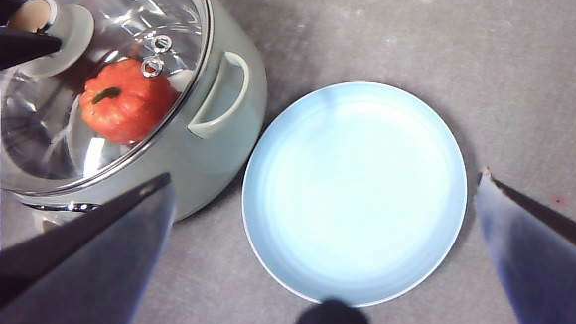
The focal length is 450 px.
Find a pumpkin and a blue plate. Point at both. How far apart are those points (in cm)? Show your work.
Pumpkin: pixel (124, 103), depth ≈ 39.7 cm
Blue plate: pixel (354, 189), depth ≈ 41.0 cm
Offset in the image plane ≈ 21.8 cm
Depth offset = 41.0 − 39.7 = 1.3 cm
Straight-line distance = √(offset in the image plane² + depth offset²) = √(21.8² + 1.3²) = 21.8 cm
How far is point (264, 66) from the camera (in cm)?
50.6
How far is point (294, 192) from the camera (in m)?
0.425
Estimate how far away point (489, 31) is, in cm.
44.7
